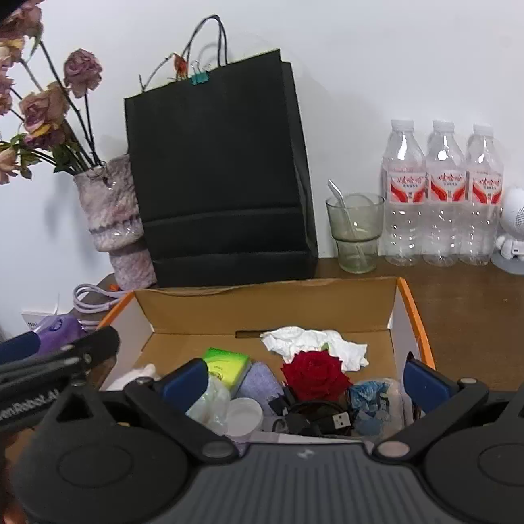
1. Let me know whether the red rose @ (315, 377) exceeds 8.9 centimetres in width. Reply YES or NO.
NO
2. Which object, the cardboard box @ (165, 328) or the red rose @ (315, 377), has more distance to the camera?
cardboard box
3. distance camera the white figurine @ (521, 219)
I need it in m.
0.369
